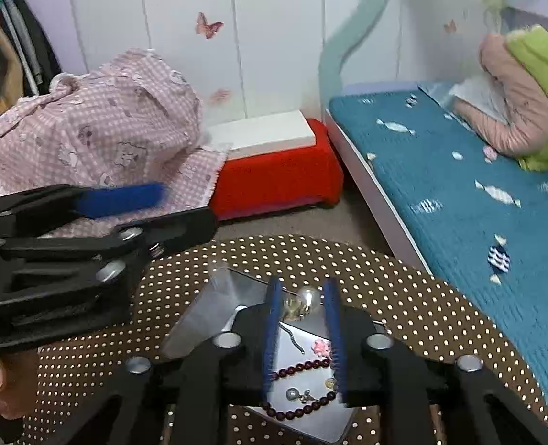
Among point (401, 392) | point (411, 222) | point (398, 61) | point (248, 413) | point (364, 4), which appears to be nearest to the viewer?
point (401, 392)

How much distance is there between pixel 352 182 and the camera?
1.465 meters

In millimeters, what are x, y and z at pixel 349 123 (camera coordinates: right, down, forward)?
(311, -417, 1159)

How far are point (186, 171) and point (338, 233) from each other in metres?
0.707

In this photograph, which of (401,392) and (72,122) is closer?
(401,392)

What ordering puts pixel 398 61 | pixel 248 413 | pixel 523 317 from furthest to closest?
pixel 398 61, pixel 523 317, pixel 248 413

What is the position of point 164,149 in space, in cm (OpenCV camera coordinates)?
(-38.9, -25.0, 96.6)

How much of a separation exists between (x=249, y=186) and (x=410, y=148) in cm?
66.3

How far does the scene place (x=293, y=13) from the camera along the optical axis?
106.5 cm

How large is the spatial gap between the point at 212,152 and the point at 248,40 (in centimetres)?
54.1

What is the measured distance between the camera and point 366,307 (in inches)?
10.72

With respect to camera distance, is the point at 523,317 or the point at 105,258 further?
the point at 523,317

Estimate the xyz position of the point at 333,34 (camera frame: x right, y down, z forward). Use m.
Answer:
(0.257, -0.865, 1.141)

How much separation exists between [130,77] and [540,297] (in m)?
1.380

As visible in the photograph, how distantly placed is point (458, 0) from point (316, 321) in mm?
1696

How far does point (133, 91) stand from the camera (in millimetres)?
853

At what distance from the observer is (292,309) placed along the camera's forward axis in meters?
0.122

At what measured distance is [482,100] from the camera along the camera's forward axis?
930 mm

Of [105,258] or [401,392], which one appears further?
[105,258]

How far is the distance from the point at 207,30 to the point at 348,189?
3.423ft

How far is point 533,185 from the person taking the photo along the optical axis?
735 mm

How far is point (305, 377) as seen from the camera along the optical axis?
227 mm

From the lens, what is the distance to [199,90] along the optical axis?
126.8 cm
